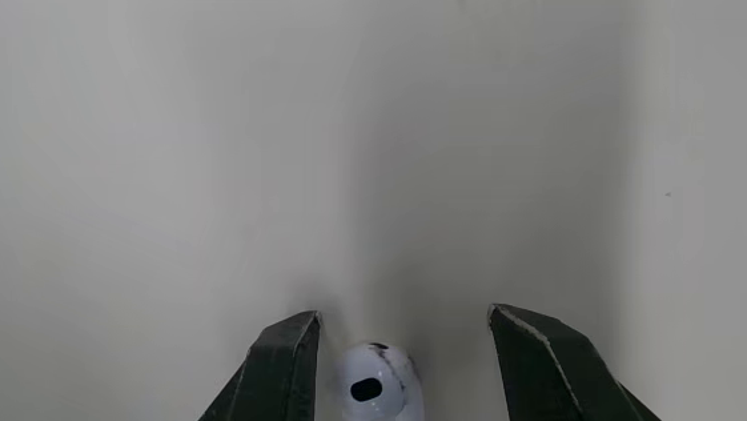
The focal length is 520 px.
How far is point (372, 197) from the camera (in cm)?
9.4
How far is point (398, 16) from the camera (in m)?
0.084
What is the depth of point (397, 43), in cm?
8.5
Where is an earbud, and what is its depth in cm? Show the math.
Pixel: (380, 384)
Opposite edges: (344, 411), (422, 400)
Apparent span = sqrt((422 - 344)^2 + (411 - 400)^2) = 79 px
Actual span: about 1.6 cm
Depth = focal length * actual span / apparent span = 520 * 1.6 / 79 = 10.5 cm
